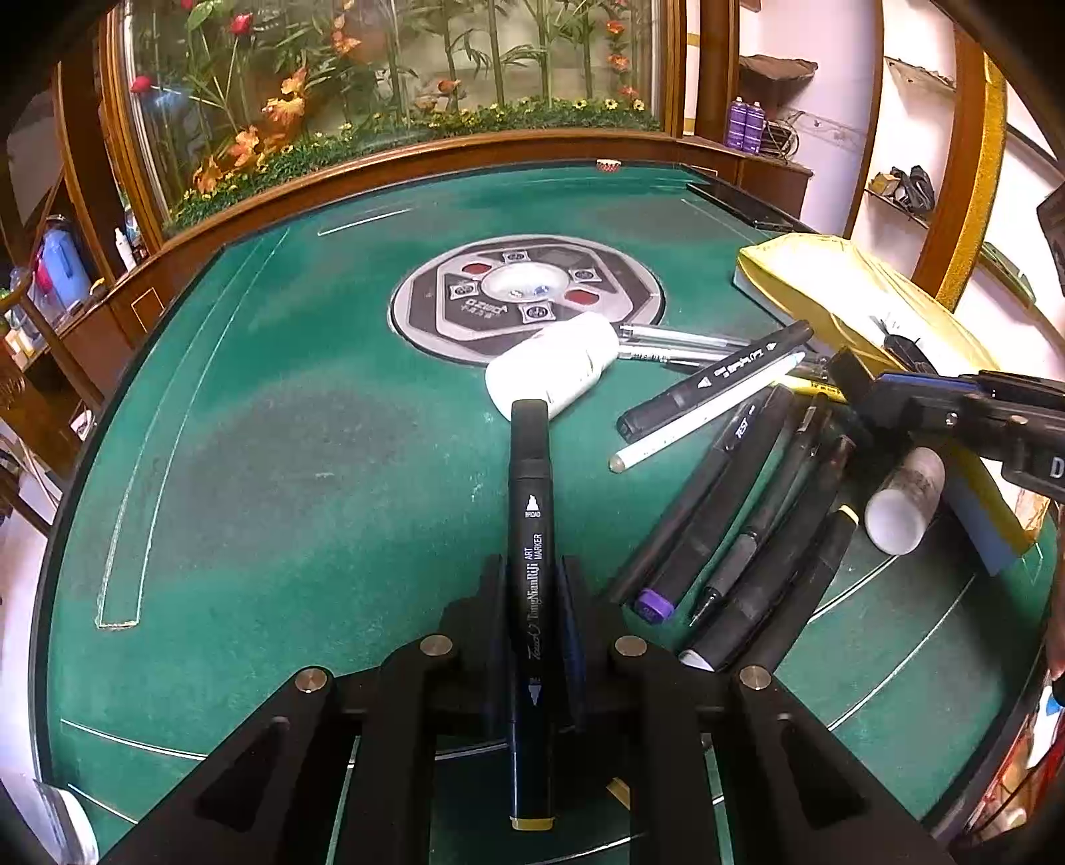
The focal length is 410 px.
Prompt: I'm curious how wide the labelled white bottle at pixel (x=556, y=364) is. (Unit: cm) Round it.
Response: 3 centimetres.

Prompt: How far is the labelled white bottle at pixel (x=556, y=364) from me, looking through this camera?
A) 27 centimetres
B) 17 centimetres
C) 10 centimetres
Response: B

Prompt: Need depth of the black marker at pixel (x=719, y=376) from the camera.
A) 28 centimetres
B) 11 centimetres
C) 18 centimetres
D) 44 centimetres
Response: C

